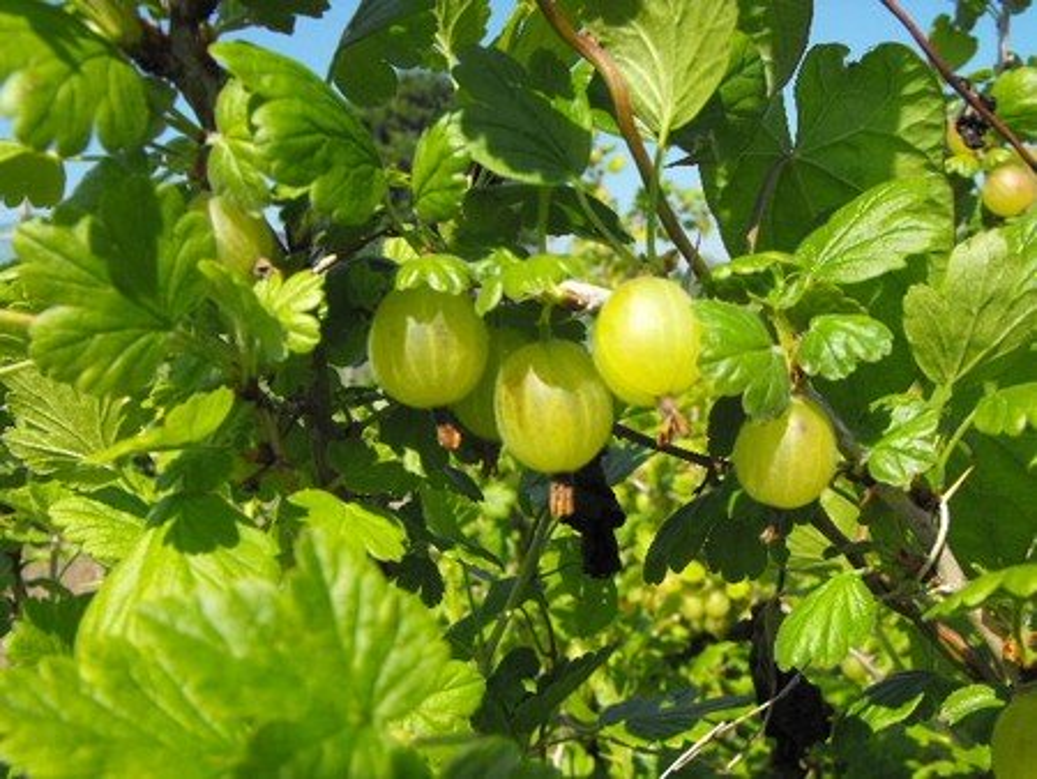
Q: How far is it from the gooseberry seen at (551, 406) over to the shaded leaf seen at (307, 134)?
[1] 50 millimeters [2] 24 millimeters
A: [1] 50 millimeters
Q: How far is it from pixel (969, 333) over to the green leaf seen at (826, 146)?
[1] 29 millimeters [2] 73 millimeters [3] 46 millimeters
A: [3] 46 millimeters
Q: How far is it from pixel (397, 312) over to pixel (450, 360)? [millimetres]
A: 11 millimeters
